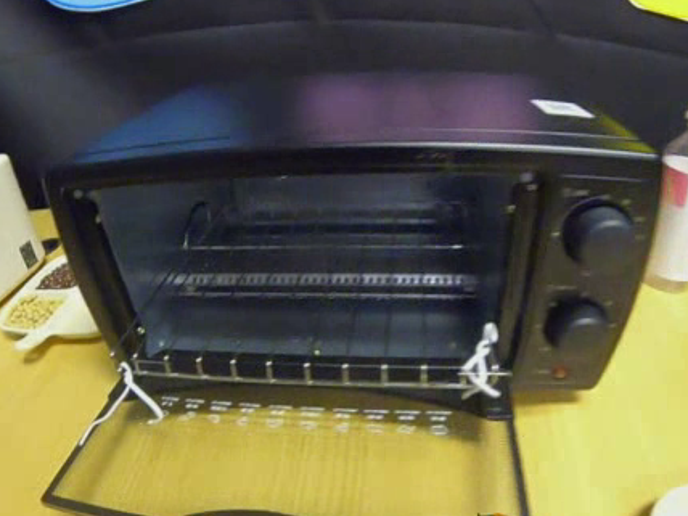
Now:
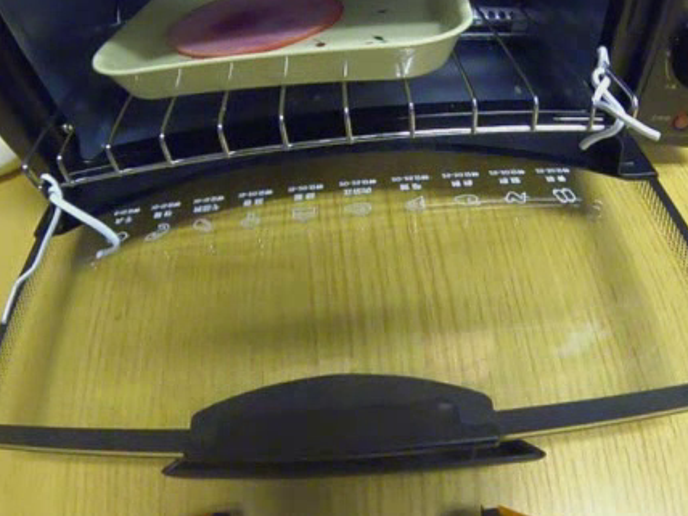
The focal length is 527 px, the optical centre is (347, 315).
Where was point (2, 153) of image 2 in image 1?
[87, 324]
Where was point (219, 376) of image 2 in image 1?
[206, 511]
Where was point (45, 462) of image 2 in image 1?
out of view
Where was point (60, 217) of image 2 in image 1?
[128, 392]
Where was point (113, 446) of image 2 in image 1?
out of view
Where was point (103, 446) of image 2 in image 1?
out of view
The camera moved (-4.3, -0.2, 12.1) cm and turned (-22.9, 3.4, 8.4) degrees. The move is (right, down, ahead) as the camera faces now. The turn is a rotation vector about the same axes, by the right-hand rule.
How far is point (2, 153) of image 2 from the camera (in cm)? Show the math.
Match in image 1: (87, 324)
Lens distortion: too large to triangulate
Depth by eye ≈ 26.7 cm
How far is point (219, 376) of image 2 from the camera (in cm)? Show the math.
Match in image 1: (206, 511)
Lens distortion: too large to triangulate
Depth by eye ≈ 19.5 cm
